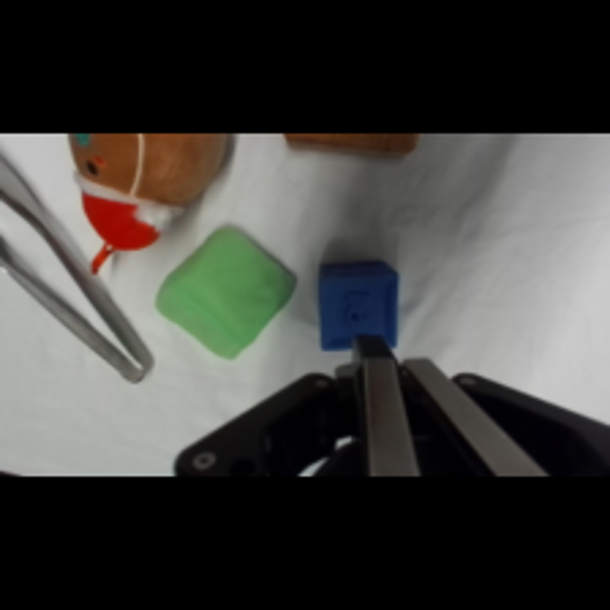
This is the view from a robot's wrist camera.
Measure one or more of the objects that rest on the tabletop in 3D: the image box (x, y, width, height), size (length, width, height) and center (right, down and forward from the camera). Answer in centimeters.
- blue cube: [319, 261, 81, 90]; [5.8, 5.5, 5.3]; [4.0, -0.3, 26.1] cm
- green block: [158, 229, 139, 130]; [9.1, 7.8, 4.9]; [-6.3, -0.8, 26.5] cm

